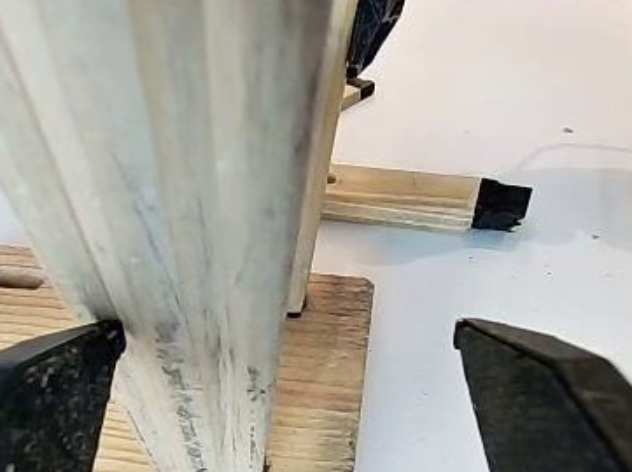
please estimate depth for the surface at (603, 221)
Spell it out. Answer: Thirty-four centimetres
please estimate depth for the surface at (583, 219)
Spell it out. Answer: Thirty-four centimetres
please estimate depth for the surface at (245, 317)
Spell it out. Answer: Nine centimetres
